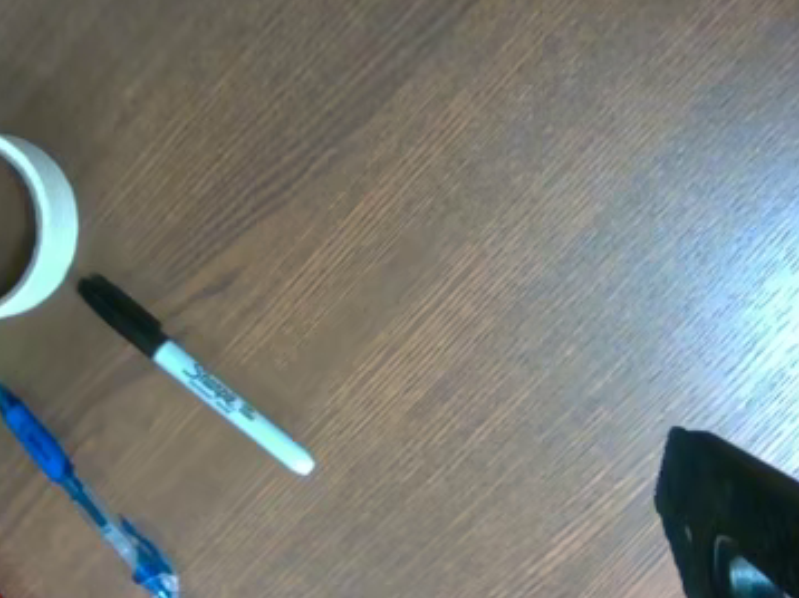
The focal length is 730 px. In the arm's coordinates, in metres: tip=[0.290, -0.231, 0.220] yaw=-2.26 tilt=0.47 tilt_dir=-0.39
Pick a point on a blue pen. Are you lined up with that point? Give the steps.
Blue pen: at (146, 561)
Where the gripper would land: (401, 289)
Offset right in the image ~ -0.118 m
Offset up in the image ~ -0.130 m
Image right, in the arm's axes = (cos(yaw), sin(yaw)) = (cos(-2.26), sin(-2.26)) = (-0.636, -0.772)
Image up, in the arm's axes = (-sin(yaw), cos(yaw)) = (0.772, -0.636)
Move = offset right * image right + offset up * image up = -0.118 * (-0.636, -0.772) + (-0.130) * (0.772, -0.636) = (-0.025, 0.174) m
Target = tip + move = (0.290, -0.231) + (-0.025, 0.174) = (0.265, -0.057) m
Distance to move = sqrt((-0.025)**2 + 0.174**2) = 0.176 m
Lined up (within 0.02 m)? 0.176 >= 0.02, so no
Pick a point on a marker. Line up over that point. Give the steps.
Marker: at (128, 315)
Where the gripper would land: (401, 289)
Offset right in the image ~ -0.126 m
Offset up in the image ~ -0.015 m
Image right, in the arm's axes = (cos(yaw), sin(yaw)) = (cos(-2.26), sin(-2.26)) = (-0.636, -0.772)
Image up, in the arm's axes = (-sin(yaw), cos(yaw)) = (0.772, -0.636)
Move = offset right * image right + offset up * image up = -0.126 * (-0.636, -0.772) + (-0.015) * (0.772, -0.636) = (0.069, 0.107) m
Target = tip + move = (0.290, -0.231) + (0.069, 0.107) = (0.359, -0.124) m
Distance to move = sqrt(0.069**2 + 0.107**2) = 0.127 m
Lined up already (within 0.02 m)? 0.127 >= 0.02, so no
